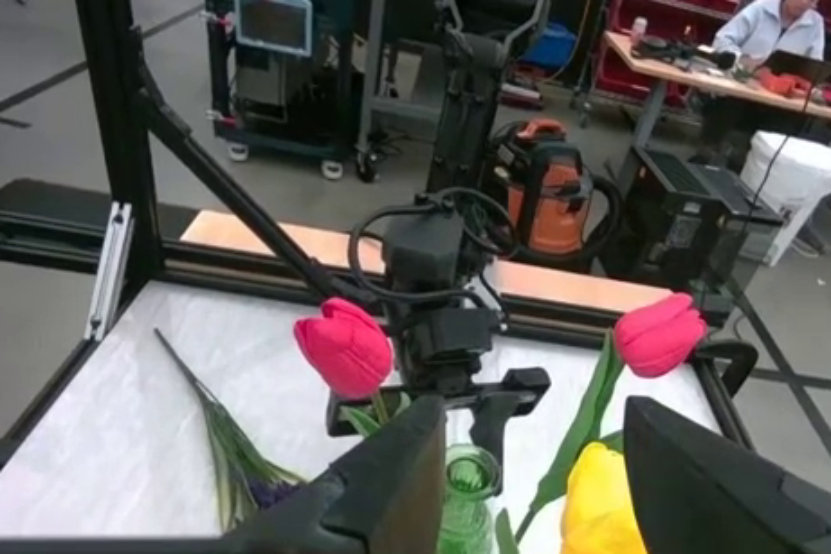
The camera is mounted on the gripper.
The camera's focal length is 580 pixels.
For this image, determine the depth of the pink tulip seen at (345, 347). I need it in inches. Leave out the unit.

9.7

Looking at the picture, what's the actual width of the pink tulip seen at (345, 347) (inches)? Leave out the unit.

1.6

